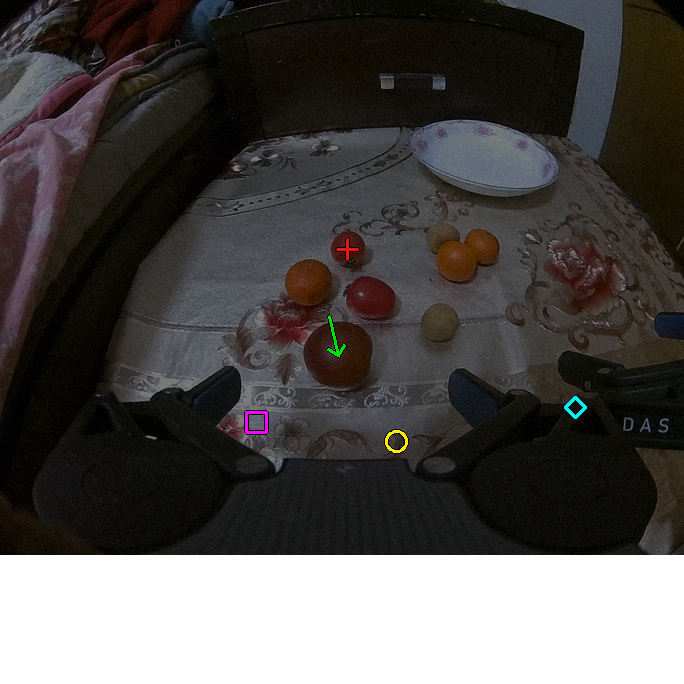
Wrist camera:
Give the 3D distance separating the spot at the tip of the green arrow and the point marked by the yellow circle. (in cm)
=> 6.2
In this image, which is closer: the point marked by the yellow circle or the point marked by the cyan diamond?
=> point marked by the cyan diamond
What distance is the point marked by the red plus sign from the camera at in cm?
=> 24.6
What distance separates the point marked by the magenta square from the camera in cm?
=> 18.2
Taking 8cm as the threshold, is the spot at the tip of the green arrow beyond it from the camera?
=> yes
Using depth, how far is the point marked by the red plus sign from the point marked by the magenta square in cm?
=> 14.4
